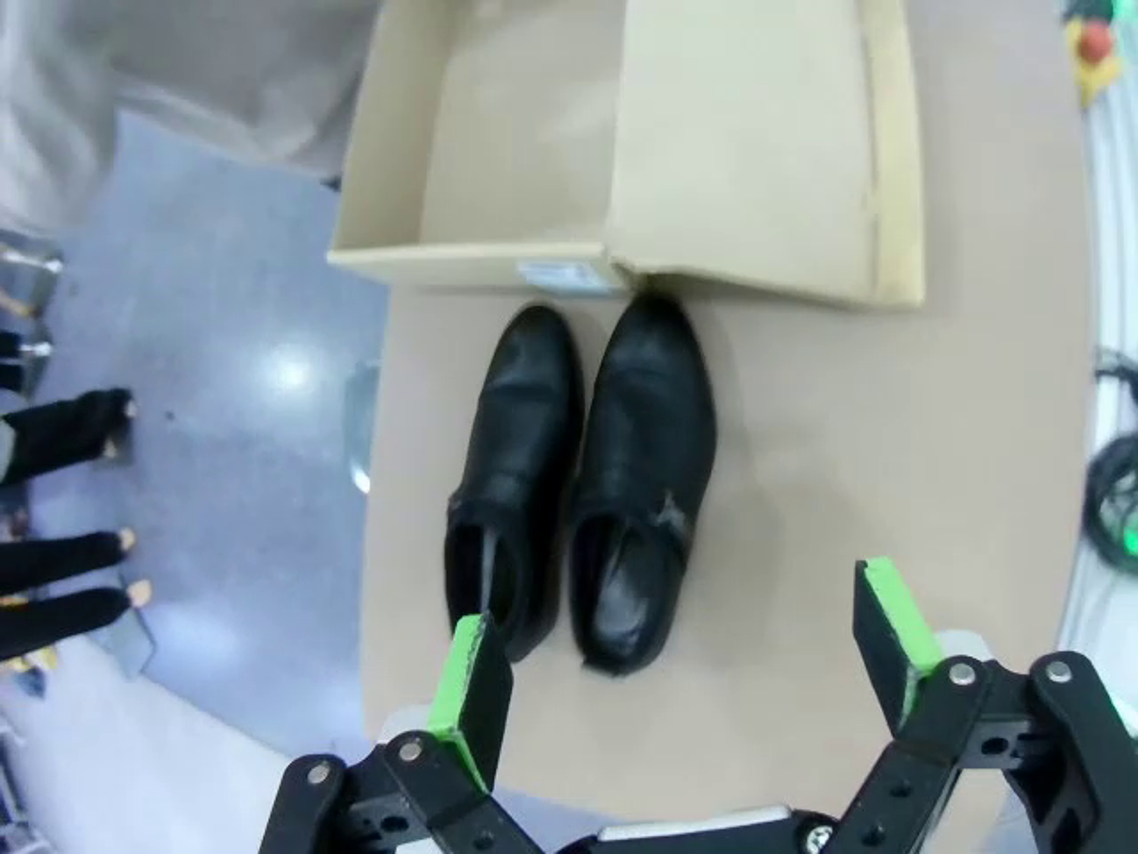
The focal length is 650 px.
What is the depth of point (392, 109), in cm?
47.6
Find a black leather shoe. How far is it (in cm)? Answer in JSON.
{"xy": [649, 436], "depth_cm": 43.0}
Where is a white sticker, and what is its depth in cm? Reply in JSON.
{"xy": [562, 276], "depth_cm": 43.9}
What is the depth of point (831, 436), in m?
0.448
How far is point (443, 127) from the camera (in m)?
0.542
